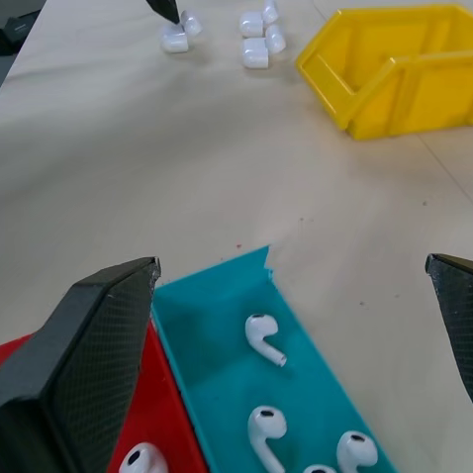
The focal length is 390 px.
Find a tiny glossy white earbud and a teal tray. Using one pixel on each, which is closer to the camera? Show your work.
Tiny glossy white earbud: at (357, 450), depth ≈ 17.4 cm
Teal tray: at (201, 311), depth ≈ 23.0 cm
Compare the depths: 17.4 < 23.0
Closer: tiny glossy white earbud
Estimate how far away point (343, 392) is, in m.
0.20
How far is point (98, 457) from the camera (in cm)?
6.6
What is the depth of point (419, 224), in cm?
30.1
